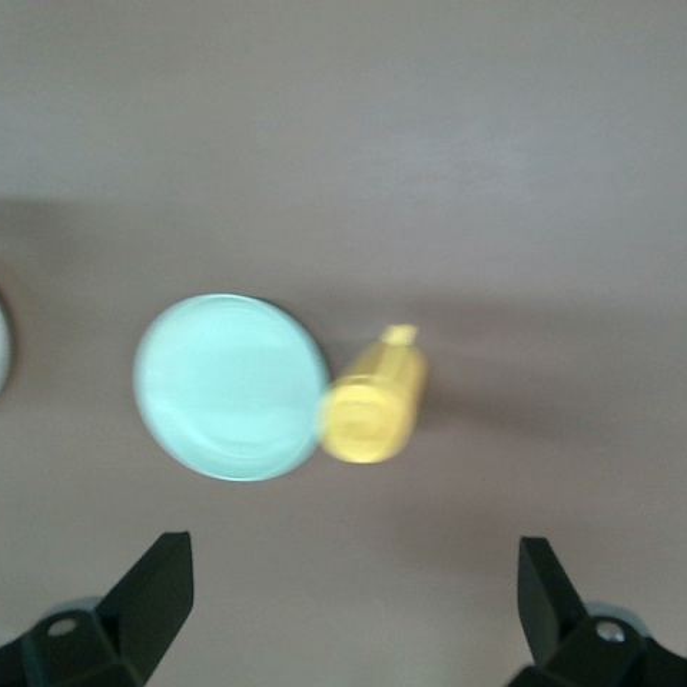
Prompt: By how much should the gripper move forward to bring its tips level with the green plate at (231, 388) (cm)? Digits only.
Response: 41.7

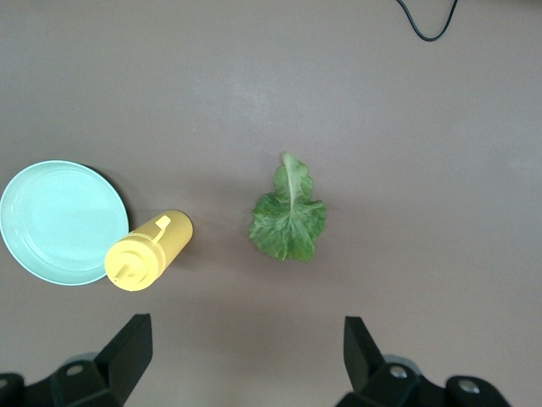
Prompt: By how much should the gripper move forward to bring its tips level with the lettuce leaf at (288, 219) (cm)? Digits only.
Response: 34.8

